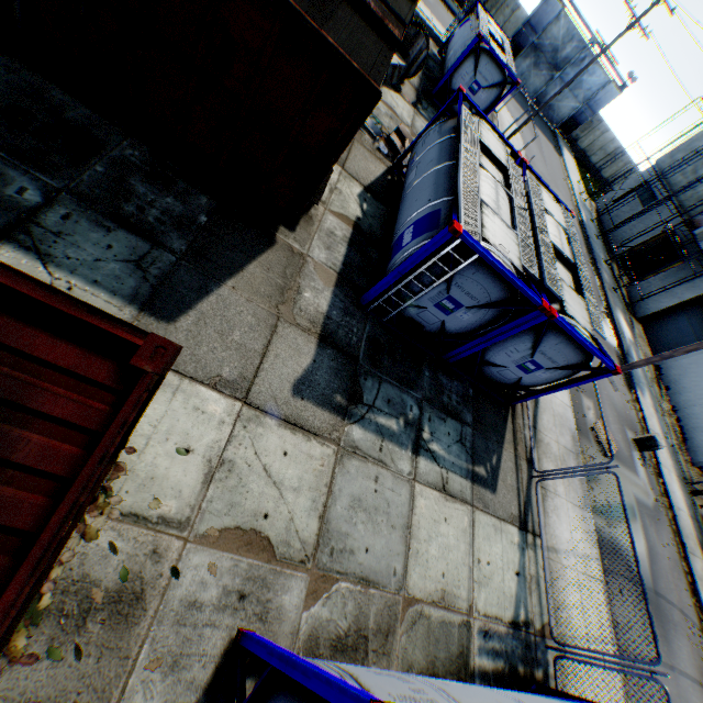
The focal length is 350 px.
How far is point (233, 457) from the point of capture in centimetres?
552

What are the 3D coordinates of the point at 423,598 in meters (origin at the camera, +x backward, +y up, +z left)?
(-6.52, -4.58, -1.34)

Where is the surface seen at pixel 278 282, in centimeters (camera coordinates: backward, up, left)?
(-739, 144, 154)

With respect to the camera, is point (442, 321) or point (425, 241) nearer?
point (425, 241)

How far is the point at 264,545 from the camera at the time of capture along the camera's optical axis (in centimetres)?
529

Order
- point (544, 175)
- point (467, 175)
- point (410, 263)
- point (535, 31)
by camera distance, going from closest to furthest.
point (410, 263)
point (467, 175)
point (544, 175)
point (535, 31)

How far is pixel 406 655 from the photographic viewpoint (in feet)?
19.4

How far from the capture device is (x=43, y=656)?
366cm

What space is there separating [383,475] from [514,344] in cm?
461

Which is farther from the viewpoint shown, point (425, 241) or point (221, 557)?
point (425, 241)

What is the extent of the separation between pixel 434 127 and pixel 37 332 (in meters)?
11.7

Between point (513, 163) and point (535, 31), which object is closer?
point (513, 163)

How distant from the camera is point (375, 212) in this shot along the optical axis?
10617mm

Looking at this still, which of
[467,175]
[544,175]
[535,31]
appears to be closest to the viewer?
[467,175]

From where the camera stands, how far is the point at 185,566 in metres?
4.63

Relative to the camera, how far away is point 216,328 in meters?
6.18

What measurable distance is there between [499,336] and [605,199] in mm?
35110

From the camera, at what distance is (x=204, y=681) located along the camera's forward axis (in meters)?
4.31

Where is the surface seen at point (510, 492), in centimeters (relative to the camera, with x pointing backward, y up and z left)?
(-923, -371, -417)

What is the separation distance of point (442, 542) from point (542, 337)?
515 cm

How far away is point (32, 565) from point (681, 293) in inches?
1301

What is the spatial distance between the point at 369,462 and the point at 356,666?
3.26 m

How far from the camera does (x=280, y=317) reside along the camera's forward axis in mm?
7078
